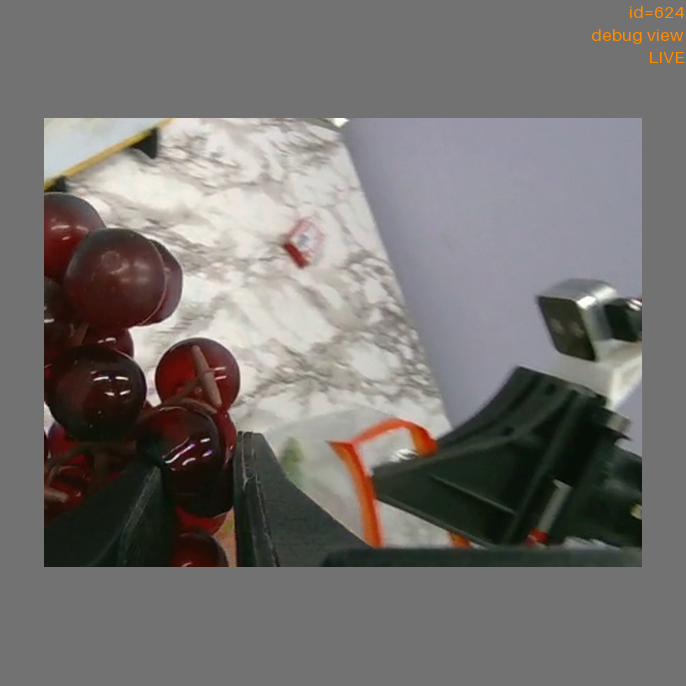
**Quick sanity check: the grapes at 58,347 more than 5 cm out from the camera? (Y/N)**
Y

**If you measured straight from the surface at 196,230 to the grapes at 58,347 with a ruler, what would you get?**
About 54.1 cm

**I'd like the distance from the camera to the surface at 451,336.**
About 92.3 cm

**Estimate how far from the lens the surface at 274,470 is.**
About 11.2 cm

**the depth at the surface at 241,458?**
About 11.8 cm

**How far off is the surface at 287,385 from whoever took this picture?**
About 65.3 cm

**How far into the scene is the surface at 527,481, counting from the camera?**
About 34.7 cm

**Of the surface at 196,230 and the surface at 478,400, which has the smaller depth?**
The surface at 196,230

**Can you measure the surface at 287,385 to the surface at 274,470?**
About 54.4 cm

